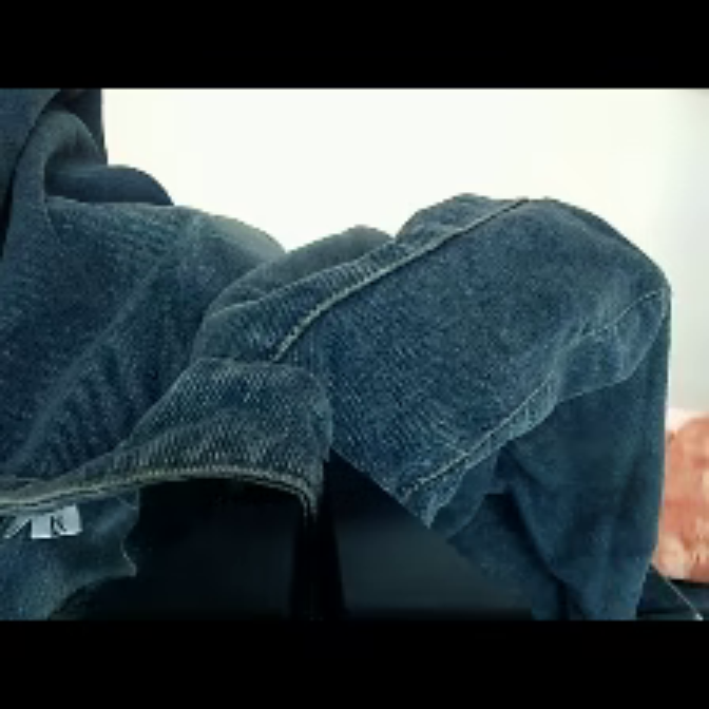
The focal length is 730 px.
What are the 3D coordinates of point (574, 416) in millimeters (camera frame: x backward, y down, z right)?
(-396, 12, 145)

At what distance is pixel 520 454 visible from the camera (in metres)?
0.411

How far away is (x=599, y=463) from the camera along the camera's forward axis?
40.1cm

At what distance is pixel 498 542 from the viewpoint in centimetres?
44.1

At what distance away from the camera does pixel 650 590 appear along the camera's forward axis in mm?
461

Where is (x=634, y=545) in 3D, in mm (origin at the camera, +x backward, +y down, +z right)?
(-404, 85, 181)

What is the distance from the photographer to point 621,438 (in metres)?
0.394

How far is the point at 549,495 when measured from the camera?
1.369 feet

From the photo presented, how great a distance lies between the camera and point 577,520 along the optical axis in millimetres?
413

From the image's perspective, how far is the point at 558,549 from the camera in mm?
419

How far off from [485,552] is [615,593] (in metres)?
0.075

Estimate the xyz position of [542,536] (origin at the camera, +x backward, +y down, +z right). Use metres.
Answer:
(-0.423, 0.083, 0.137)

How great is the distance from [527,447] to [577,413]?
3.4cm

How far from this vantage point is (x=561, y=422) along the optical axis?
39.9 cm
